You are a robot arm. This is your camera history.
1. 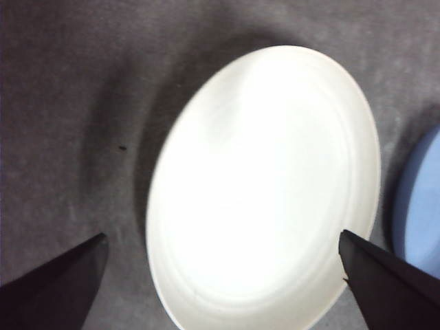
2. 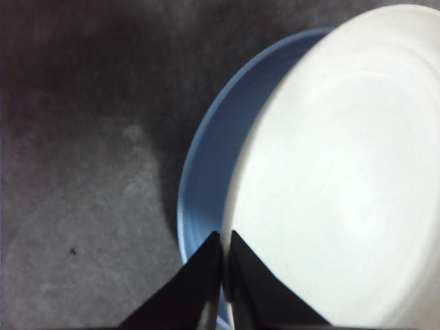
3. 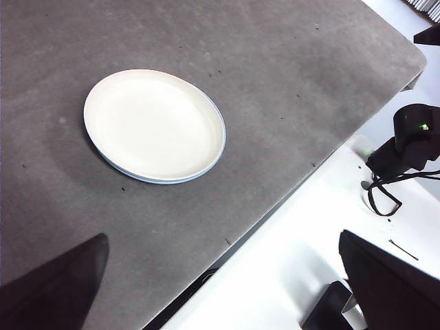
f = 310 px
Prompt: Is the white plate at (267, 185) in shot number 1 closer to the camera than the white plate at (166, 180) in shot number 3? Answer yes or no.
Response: yes

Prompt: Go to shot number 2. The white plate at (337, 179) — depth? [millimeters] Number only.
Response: 143

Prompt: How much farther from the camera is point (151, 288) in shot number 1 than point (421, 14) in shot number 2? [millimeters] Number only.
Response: 61

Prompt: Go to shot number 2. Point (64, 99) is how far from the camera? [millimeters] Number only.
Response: 149

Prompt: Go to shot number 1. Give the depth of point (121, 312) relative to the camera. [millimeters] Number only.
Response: 180

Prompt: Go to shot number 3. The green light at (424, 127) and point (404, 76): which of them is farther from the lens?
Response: point (404, 76)

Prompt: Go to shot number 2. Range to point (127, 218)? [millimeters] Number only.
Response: 174

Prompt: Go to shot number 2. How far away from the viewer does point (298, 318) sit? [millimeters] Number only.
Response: 69

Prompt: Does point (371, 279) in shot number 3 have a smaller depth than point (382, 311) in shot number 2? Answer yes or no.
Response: yes

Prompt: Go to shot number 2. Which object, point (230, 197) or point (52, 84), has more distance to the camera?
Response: point (52, 84)

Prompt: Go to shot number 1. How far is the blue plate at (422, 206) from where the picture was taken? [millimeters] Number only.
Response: 355

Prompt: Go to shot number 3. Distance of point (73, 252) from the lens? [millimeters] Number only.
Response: 104

